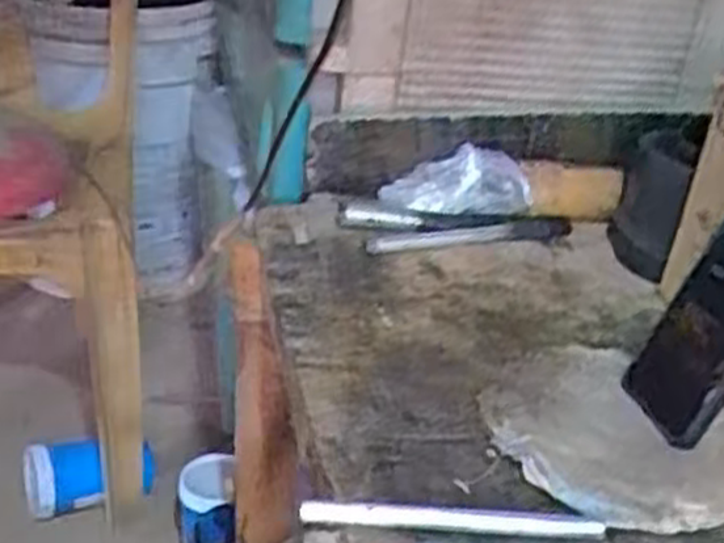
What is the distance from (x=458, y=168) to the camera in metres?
0.866

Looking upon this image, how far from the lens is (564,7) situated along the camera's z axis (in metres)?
0.831

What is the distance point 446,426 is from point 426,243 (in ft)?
0.747

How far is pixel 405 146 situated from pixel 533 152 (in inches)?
4.36

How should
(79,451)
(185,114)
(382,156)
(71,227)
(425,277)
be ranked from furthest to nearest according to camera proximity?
(185,114) → (79,451) → (71,227) → (382,156) → (425,277)

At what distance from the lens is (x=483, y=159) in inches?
34.25

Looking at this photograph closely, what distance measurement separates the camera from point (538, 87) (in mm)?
871

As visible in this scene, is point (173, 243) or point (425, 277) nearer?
point (425, 277)

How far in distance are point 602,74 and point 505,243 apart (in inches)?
7.20

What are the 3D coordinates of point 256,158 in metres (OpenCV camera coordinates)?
(-0.111, -0.119, 1.091)

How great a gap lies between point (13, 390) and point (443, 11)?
97.9 centimetres

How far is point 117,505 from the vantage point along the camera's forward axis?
1266 millimetres

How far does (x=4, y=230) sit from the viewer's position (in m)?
1.098

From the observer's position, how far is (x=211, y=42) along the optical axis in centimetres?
154.5

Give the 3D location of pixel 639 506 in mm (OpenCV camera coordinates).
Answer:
(153, 130, 566)

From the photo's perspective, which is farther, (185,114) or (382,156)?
(185,114)

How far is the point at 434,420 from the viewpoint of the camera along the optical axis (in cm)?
62.8

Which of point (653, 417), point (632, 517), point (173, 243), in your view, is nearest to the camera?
point (632, 517)

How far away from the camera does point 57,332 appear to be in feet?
5.303

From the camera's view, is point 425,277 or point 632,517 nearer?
point 632,517

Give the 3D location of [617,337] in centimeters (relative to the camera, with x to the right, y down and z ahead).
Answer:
(18.1, 4.7, 72.9)

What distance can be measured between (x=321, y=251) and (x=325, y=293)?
5.0 centimetres

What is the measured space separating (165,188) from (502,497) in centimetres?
107.4
